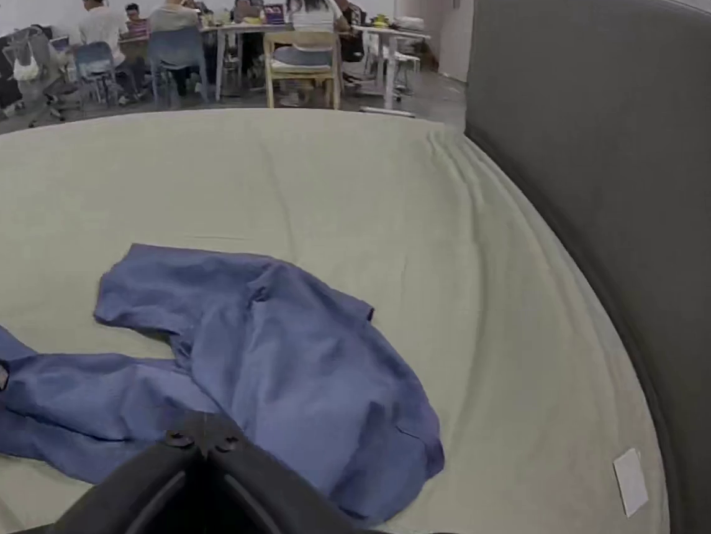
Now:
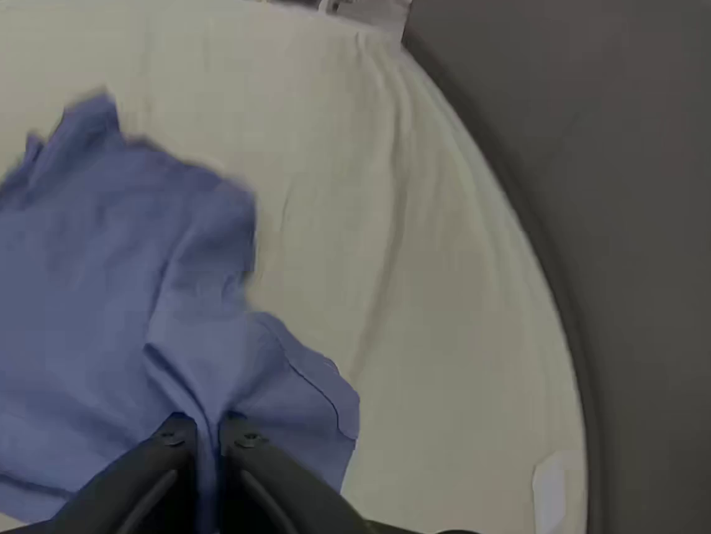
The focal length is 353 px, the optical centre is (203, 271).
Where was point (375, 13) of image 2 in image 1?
[435, 101]
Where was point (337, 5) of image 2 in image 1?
[399, 97]
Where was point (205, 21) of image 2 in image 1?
[305, 137]
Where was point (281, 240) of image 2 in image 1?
[405, 307]
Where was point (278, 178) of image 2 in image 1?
[394, 263]
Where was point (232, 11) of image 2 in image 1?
[318, 122]
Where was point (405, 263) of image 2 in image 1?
[493, 314]
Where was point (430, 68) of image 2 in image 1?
[490, 149]
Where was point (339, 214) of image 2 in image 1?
[442, 285]
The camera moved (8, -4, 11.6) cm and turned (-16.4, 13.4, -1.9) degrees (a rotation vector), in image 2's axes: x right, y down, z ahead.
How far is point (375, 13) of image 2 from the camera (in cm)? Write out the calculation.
Same point in image 1: (435, 101)
Lens distortion: too large to triangulate
Depth by eye ~ 273.3 cm
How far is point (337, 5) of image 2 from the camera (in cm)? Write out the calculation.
Same point in image 1: (399, 97)
Lens distortion: too large to triangulate
Depth by eye ~ 264.6 cm
